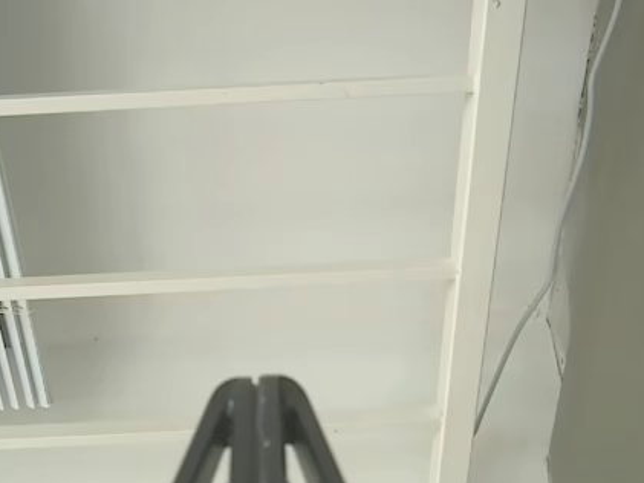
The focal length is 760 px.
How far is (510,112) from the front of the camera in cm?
78.1

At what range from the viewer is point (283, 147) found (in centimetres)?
103.6

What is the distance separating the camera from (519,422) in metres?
1.118

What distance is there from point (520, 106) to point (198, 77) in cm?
41.3

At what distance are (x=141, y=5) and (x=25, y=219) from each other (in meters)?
0.329

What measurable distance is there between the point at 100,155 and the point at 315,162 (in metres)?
0.292

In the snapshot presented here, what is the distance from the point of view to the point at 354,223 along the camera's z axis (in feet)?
3.562

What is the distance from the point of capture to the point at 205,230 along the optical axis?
3.485ft

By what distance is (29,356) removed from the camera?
907mm

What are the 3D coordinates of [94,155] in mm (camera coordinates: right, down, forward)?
(-307, -118, 1007)

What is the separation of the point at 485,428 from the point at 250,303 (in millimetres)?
391

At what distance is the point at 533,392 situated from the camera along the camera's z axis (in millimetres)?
1139

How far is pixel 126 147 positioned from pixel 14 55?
179 millimetres

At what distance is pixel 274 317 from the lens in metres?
1.108

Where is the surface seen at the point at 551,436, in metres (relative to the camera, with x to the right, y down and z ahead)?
(0.336, 0.286, 1.113)

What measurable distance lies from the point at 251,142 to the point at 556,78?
0.392 meters

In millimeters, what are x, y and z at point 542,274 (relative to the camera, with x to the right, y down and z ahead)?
(310, 49, 1104)

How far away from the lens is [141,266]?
3.503 feet
